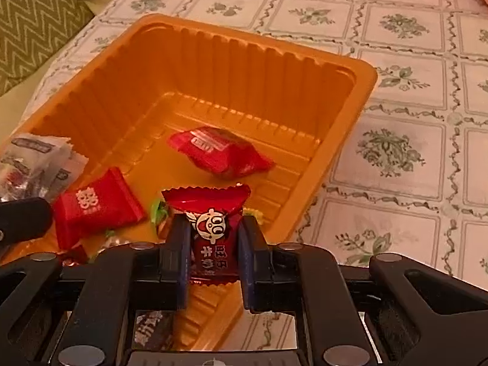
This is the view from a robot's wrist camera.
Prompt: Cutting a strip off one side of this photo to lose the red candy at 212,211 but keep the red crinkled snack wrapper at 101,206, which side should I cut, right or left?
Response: right

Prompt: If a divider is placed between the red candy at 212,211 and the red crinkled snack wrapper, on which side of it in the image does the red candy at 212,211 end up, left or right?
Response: right

